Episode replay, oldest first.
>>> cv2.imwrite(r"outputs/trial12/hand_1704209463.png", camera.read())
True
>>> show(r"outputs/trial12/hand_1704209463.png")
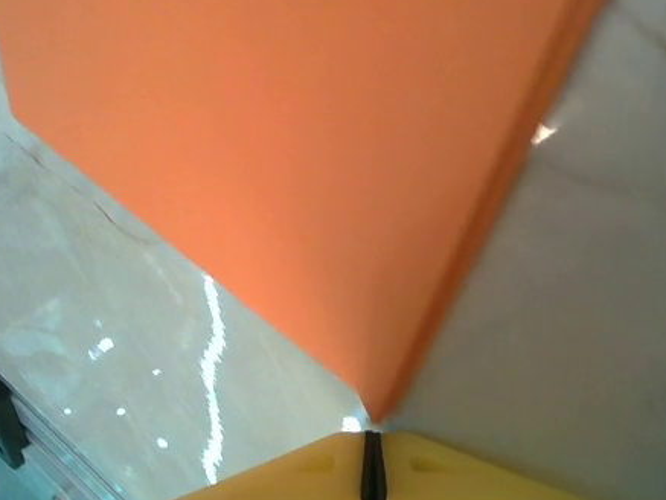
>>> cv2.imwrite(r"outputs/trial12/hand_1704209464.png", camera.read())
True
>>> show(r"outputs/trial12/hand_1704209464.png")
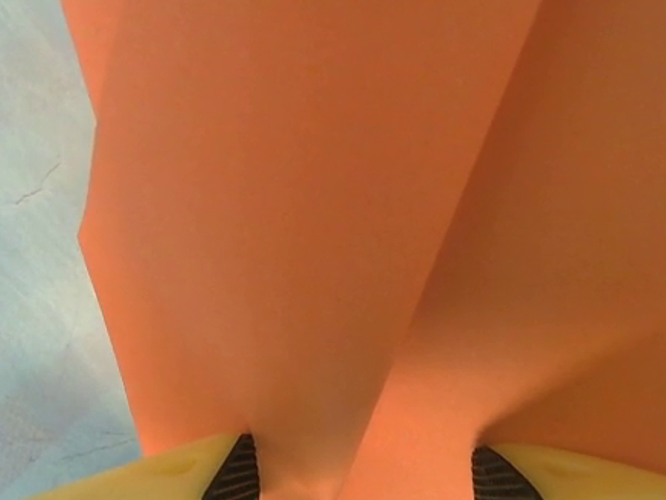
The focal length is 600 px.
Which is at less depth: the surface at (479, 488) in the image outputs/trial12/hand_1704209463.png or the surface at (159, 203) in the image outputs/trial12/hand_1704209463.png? the surface at (479, 488) in the image outputs/trial12/hand_1704209463.png
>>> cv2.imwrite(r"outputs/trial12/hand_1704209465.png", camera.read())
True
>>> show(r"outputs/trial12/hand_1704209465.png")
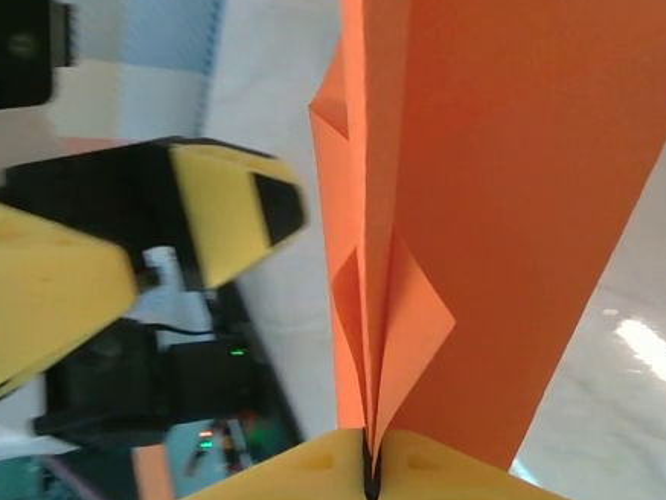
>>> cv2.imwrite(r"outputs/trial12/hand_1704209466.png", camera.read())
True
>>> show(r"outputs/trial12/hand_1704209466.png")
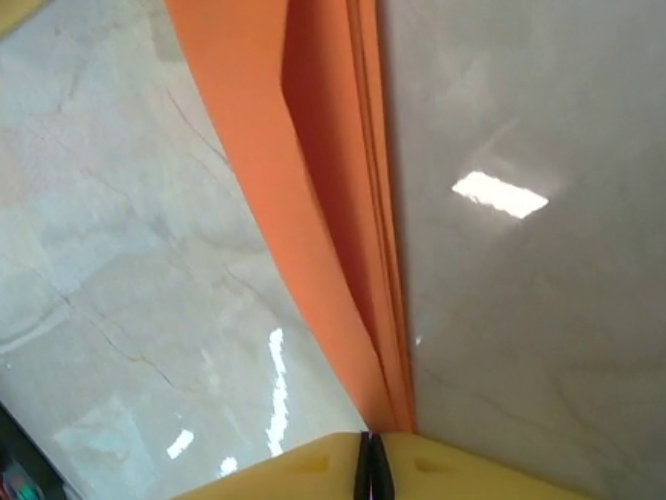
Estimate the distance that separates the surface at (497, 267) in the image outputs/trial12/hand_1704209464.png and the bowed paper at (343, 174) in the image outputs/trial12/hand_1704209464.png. 0.02 meters
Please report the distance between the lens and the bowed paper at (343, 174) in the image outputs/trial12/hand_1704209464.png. 0.07 meters
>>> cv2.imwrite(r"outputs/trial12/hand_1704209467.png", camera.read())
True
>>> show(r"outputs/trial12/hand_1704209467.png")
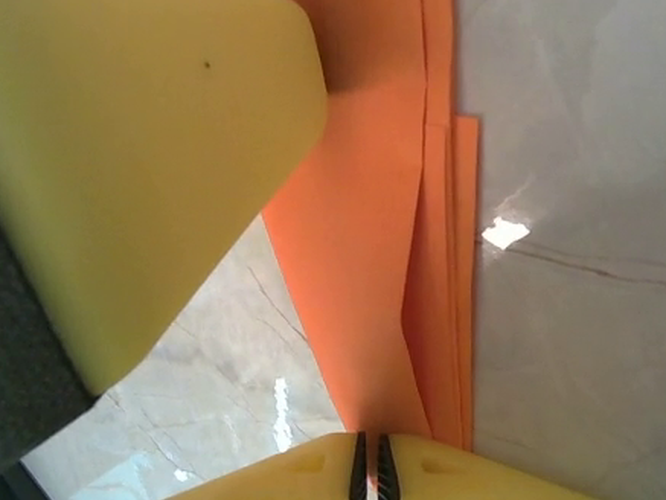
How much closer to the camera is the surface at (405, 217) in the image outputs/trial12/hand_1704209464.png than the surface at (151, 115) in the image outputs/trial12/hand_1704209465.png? 0.59 meters
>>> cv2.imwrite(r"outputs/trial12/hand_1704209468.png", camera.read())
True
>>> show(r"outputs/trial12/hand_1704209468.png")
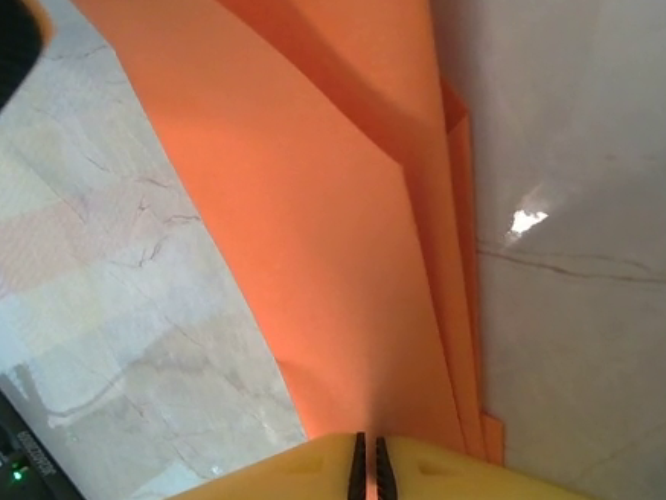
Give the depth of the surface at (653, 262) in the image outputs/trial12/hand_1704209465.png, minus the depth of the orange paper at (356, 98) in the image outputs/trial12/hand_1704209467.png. 0.11 meters
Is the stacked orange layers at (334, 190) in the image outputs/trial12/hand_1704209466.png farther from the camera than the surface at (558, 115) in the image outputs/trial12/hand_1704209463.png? yes
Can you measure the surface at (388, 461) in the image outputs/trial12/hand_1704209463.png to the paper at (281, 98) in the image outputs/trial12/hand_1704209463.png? 0.05 meters
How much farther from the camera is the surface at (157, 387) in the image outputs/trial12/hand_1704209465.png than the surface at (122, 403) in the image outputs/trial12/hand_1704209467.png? 0.26 meters
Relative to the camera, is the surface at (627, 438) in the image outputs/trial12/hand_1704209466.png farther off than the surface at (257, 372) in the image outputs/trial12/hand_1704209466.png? no
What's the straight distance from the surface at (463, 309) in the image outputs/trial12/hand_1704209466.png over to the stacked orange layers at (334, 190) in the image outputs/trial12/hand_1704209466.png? 0.02 meters
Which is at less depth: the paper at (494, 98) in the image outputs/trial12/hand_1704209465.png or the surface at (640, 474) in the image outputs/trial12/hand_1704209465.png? the paper at (494, 98) in the image outputs/trial12/hand_1704209465.png
